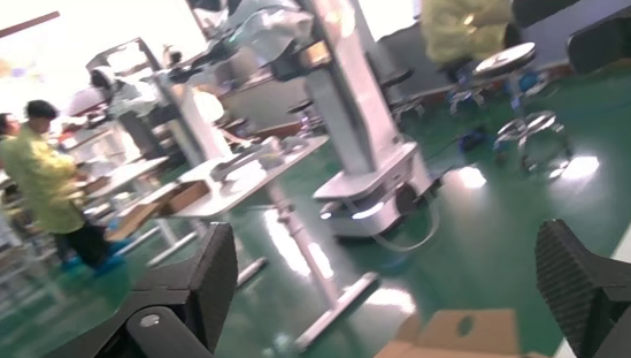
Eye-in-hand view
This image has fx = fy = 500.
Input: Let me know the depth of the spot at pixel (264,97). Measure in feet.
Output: Roughly 17.5 ft from the viewpoint.
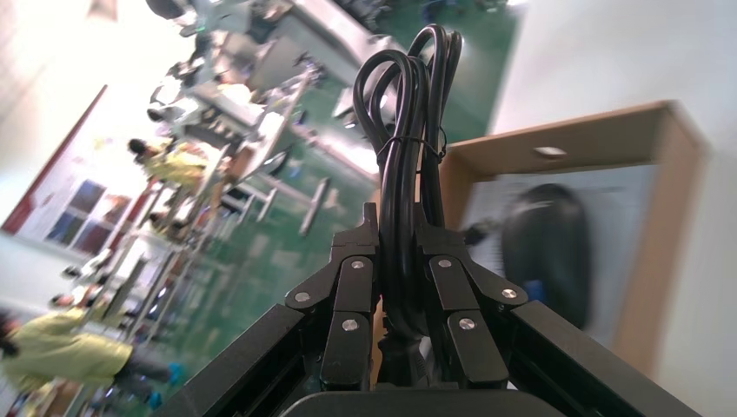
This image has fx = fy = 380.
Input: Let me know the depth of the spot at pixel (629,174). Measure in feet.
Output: Roughly 0.7 ft from the viewpoint.
